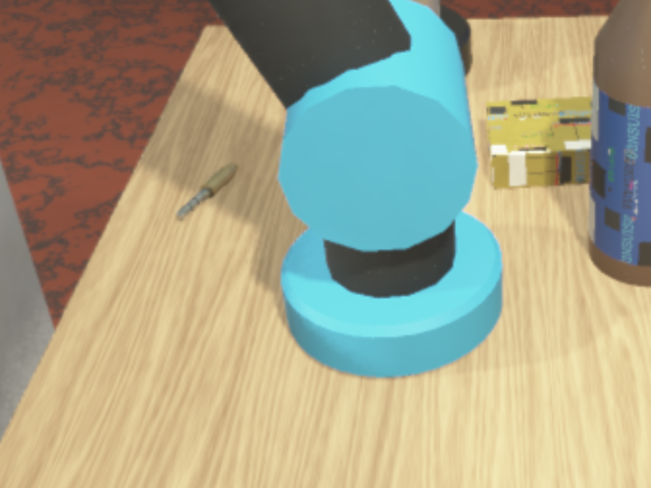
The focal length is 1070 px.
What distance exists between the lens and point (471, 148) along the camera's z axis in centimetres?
48.4

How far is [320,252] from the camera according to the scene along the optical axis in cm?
59.5

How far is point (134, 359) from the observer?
23.56 inches

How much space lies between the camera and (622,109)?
0.53m

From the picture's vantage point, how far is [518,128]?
2.264 feet

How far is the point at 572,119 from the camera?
693 millimetres

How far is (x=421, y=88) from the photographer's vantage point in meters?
0.47

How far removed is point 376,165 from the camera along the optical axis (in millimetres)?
492
